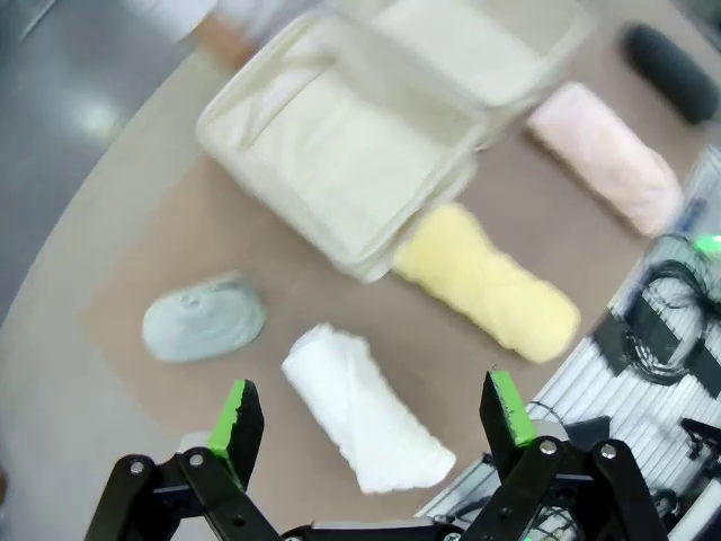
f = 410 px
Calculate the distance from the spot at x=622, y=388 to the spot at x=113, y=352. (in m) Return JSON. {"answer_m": 0.887}
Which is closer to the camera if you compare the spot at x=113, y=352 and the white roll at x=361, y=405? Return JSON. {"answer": "white roll at x=361, y=405"}
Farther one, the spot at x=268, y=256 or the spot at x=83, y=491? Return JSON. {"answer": "spot at x=83, y=491"}
